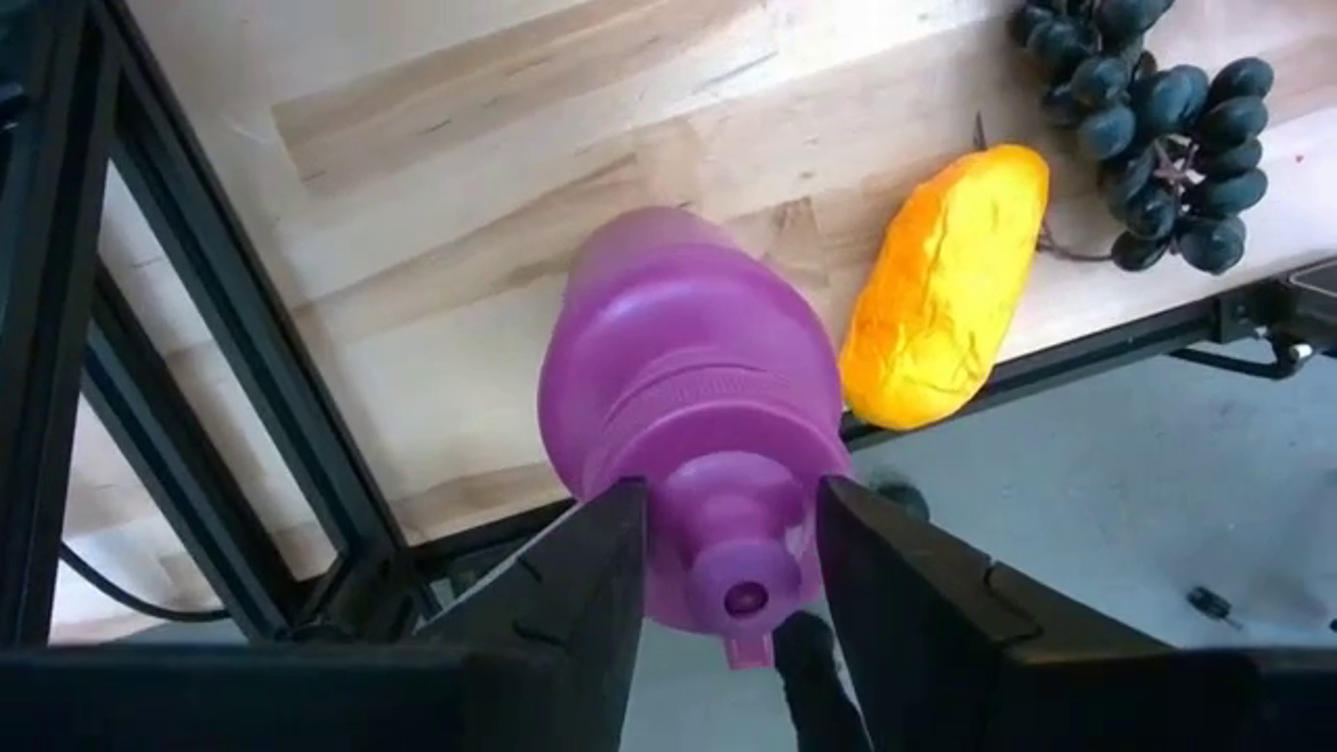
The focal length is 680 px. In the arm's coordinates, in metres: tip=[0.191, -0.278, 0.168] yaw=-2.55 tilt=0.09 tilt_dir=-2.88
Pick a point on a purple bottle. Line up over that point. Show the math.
Purple bottle: pixel (690, 385)
Going straight down, the gripper lands at: (737, 500)
Offset right in the picture ≈ -0.007 m
Offset up in the picture ≈ 0.015 m
Picture right, in the arm's axes = (cos(yaw), sin(yaw)) = (cos(-2.55), sin(-2.55)) = (-0.830, -0.558)
Picture up, in the arm's axes = (-sin(yaw), cos(yaw)) = (0.558, -0.830)
Move = offset right * picture right + offset up * picture up = -0.007 * (-0.830, -0.558) + 0.015 * (0.558, -0.830) = (0.014, -0.009) m
New position = tip + move = (0.191, -0.278) + (0.014, -0.009) = (0.205, -0.287) m
Length of the move = sqrt(0.014^2 + (-0.009)^2) = 0.017 m
Lined up before the move (within 0.02 m)? 0.017 < 0.02, so yes
